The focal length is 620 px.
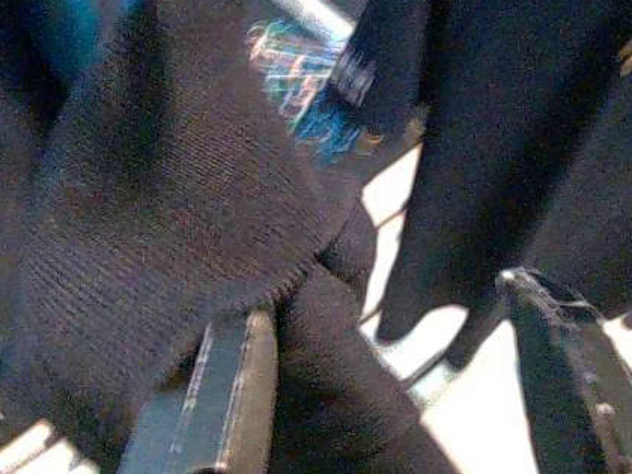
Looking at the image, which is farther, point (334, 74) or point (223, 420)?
point (334, 74)

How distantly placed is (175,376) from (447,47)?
0.392m

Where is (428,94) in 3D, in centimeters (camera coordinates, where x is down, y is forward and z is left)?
(-11.2, 47.1, -8.8)

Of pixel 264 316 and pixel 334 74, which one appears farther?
pixel 334 74

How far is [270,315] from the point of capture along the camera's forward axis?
0.103 meters

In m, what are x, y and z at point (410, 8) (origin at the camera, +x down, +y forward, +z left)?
(-0.156, 0.406, -0.064)

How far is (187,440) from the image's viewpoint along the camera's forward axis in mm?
73

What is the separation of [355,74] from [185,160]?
366mm

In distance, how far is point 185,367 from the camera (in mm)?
85

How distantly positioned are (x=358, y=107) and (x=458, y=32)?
10.0 cm

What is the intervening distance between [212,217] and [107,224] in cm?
1.9

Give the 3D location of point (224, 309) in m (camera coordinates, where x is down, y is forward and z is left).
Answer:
(0.012, 0.104, 0.015)

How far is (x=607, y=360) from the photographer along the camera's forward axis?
80 mm

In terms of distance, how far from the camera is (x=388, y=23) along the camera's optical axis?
420 millimetres

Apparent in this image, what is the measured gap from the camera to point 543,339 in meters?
0.091

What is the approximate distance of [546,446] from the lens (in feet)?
0.287

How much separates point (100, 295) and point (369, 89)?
1.248ft

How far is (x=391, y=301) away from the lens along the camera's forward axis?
0.676 meters

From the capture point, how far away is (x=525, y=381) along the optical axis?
99 mm

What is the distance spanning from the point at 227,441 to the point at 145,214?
0.183 feet
